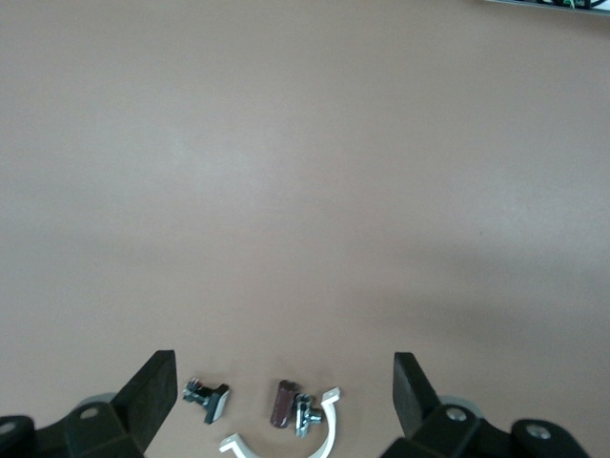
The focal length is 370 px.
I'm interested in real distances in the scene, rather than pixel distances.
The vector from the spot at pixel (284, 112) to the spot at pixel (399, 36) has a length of 18.8cm.
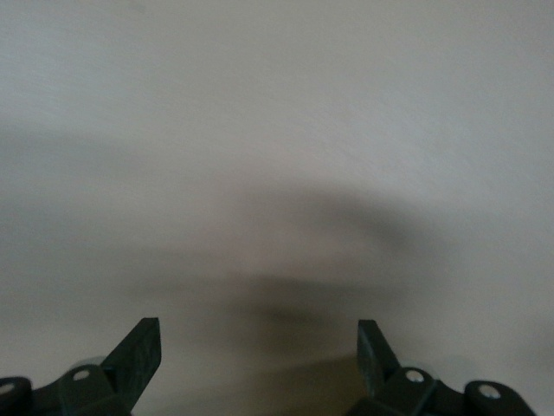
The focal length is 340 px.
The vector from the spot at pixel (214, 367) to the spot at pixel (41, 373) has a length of 13.0cm.
